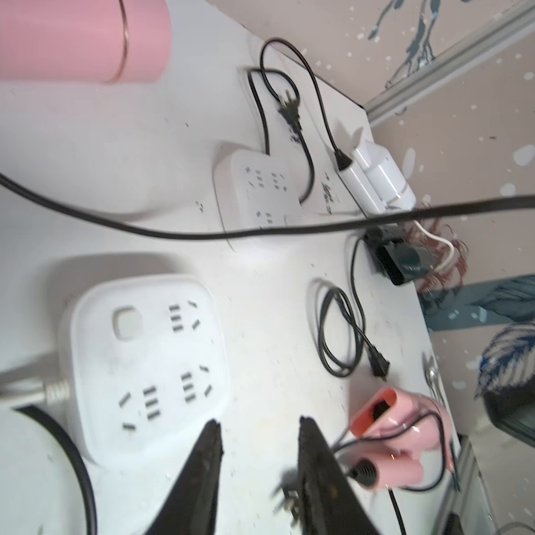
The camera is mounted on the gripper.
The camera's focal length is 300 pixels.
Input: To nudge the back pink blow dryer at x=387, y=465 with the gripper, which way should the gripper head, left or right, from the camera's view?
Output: right
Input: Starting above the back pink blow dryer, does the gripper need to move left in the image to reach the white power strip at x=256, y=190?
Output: yes
